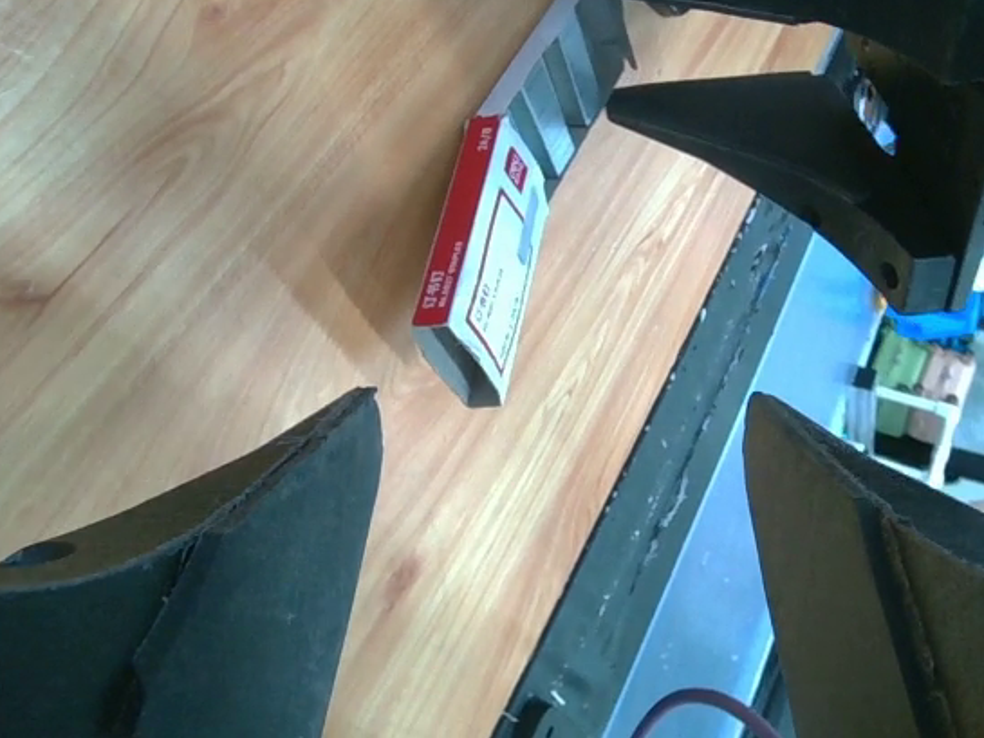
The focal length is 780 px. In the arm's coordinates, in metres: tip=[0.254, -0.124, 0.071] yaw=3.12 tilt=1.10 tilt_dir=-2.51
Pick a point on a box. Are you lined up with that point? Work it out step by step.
Box: at (466, 325)
Where the gripper would land if it went straight down: (316, 336)
Gap right in the picture ≈ 0.019 m
Gap up in the picture ≈ 0.003 m
Picture right, in the arm's axes = (cos(yaw), sin(yaw)) = (cos(3.12), sin(3.12)) = (-1.000, 0.022)
Picture up, in the arm's axes = (-sin(yaw), cos(yaw)) = (-0.022, -1.000)
Move = gap right × picture right + gap up × picture up = 0.019 × (-1.000, 0.022) + 0.003 × (-0.022, -1.000) = (-0.019, -0.003) m
New position = tip + move = (0.254, -0.124) + (-0.019, -0.003) = (0.235, -0.127) m
Distance to move = √((-0.019)² + (-0.003)²) = 0.019 m
Lined up (within 0.02 m)? 0.019 < 0.02, so yes
